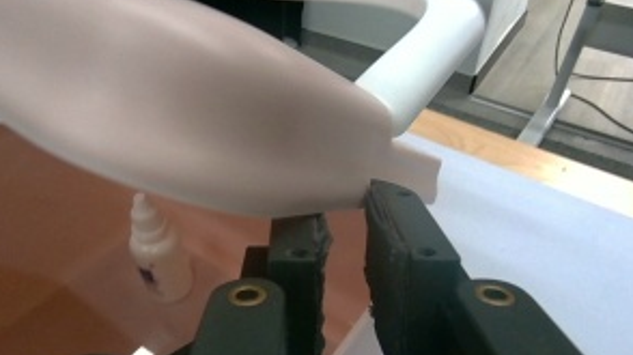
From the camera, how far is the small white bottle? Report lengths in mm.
275
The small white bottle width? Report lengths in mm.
29
